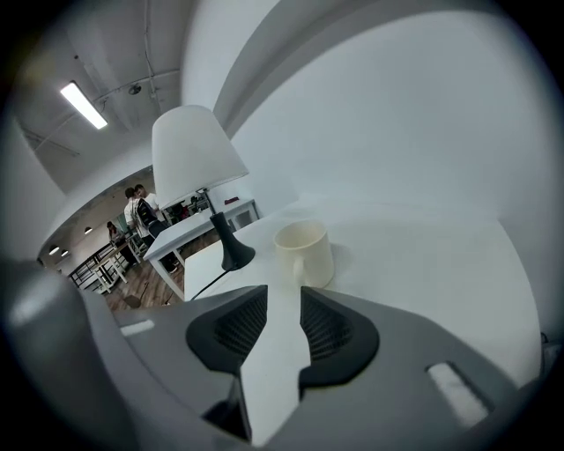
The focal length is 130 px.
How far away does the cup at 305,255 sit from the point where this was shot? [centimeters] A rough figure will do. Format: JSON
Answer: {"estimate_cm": 17}
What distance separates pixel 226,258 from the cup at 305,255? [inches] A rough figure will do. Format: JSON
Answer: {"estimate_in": 9}
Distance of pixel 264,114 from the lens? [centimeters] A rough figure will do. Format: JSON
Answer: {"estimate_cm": 57}
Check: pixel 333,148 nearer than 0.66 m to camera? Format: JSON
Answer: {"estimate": true}
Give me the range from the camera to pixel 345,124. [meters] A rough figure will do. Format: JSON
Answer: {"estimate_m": 0.34}
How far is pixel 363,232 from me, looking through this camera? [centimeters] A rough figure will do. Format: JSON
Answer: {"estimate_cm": 29}
